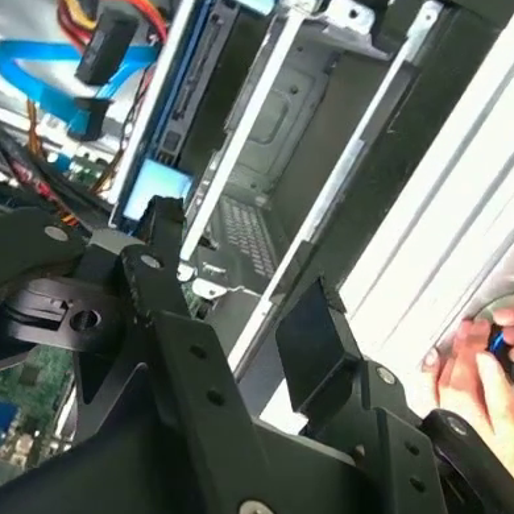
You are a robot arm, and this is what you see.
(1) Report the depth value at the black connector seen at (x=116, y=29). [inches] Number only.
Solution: 6.4
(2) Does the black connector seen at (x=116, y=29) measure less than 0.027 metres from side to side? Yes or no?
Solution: yes
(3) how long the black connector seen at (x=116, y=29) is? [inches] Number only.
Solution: 1.0
